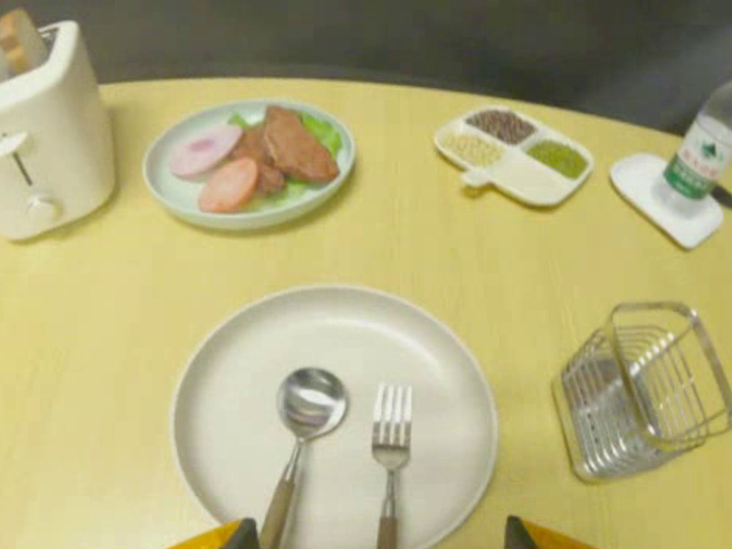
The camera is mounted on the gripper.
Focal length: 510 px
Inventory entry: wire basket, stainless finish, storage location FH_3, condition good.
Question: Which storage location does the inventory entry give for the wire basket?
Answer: The inventory entry gives the storage location as FH_3.

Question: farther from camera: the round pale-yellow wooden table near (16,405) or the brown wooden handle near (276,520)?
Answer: round pale-yellow wooden table

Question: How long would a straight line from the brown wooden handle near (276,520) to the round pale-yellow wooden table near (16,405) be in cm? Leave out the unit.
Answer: 22.5

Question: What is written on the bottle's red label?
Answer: The bottle's label is green and white, not red.

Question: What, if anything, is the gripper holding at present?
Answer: The gripper does not appear to be holding anything.

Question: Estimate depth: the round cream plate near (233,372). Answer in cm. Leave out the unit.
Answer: 32.4

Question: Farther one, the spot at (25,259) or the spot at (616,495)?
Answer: spot at (25,259)

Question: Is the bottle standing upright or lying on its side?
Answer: Standing upright.

